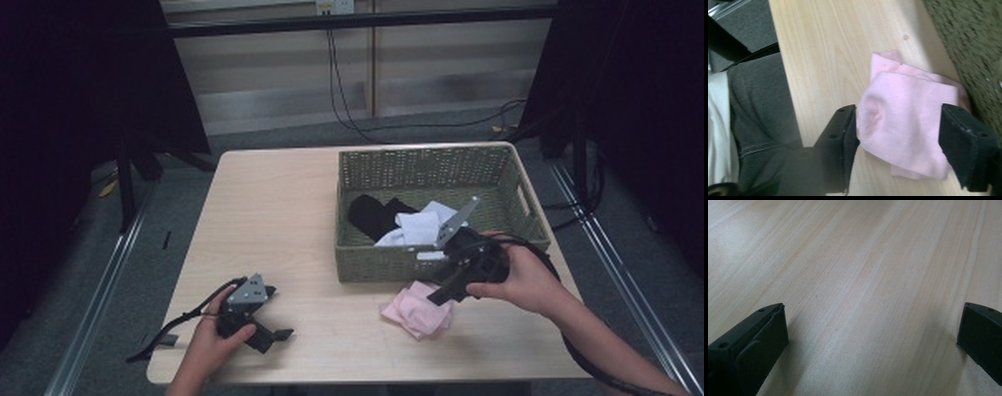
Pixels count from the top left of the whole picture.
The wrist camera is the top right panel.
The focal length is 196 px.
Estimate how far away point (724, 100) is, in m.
0.316
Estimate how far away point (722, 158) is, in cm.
28.2
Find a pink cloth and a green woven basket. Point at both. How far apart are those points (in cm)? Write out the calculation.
Pink cloth: pixel (902, 121), depth: about 17.2 cm
Green woven basket: pixel (970, 46), depth: about 14.6 cm
Gap in the image plane: about 7.6 cm
Depth gap = 17.2 - 14.6 = 2.6 cm
Distance = sqrt(gap in the image plane^2 + depth gap^2) = sqrt(7.6^2 + 2.6^2) = 8.0 cm
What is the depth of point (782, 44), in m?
0.251
